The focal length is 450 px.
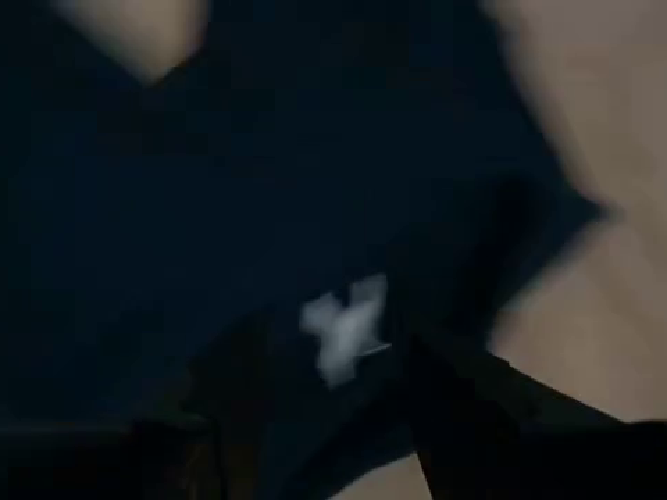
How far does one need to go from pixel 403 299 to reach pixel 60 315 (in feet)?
0.533

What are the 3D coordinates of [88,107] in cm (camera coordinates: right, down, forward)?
(-13.1, -7.6, 23.0)

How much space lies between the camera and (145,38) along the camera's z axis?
0.247m

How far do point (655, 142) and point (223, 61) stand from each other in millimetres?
250

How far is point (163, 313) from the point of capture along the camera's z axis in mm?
206

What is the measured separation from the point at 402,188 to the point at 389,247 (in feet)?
0.112

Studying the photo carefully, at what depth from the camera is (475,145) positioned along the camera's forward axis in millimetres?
254

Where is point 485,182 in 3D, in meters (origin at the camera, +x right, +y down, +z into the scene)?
(0.081, -0.036, 0.247)

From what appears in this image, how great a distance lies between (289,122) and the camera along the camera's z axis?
0.795 ft

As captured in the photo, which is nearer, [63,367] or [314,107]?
[63,367]

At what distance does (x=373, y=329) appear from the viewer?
0.710 ft

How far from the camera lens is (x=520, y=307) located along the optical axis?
0.230m

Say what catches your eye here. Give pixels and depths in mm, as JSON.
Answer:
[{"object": "white logo", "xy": [342, 331], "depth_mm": 214}]

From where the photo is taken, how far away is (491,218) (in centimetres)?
24.2

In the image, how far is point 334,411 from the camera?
20.3 cm

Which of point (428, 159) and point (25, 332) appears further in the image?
point (428, 159)

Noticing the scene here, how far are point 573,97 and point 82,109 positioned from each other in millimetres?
276
